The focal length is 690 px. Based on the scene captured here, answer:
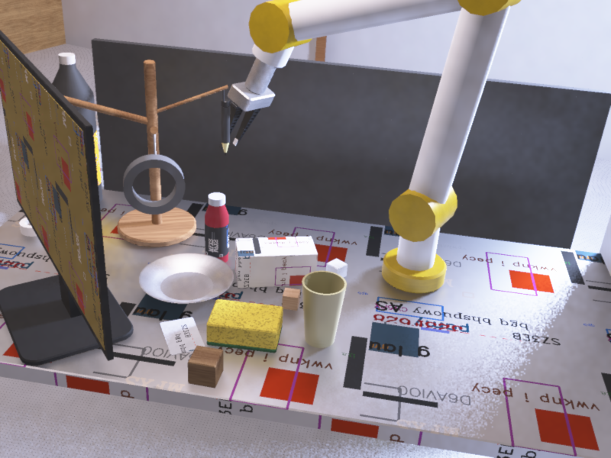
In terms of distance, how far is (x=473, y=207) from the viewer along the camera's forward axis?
5.582 ft

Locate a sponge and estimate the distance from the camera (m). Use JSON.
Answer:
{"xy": [244, 326], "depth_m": 1.049}

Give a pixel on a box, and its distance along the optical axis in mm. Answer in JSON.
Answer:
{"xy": [273, 261], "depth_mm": 1198}

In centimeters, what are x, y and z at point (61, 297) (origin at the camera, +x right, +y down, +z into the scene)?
(-39.9, 11.2, 112.7)

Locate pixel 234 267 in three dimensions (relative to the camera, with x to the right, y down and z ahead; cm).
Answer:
(-13.2, 7.1, 127.3)

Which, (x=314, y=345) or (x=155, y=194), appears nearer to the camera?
(x=314, y=345)

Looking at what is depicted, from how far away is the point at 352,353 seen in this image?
1.071 m

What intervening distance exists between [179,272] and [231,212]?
0.264 metres

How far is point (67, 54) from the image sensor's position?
1.333 metres

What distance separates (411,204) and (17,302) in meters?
0.670

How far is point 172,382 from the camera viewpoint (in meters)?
0.989

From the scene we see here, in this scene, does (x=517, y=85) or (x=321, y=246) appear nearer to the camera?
(x=321, y=246)

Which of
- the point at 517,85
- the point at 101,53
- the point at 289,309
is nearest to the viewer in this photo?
the point at 289,309

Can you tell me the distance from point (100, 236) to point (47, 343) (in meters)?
0.322

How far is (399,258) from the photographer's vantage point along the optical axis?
1.246 m

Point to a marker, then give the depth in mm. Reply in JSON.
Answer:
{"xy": [225, 124], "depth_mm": 1311}

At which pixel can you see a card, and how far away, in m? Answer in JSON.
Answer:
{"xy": [181, 335], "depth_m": 1.084}

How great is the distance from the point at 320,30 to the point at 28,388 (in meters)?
1.458

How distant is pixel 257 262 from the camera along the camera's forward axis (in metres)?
1.193

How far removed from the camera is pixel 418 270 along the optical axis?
4.049 ft

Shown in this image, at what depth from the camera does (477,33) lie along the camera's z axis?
3.326 ft
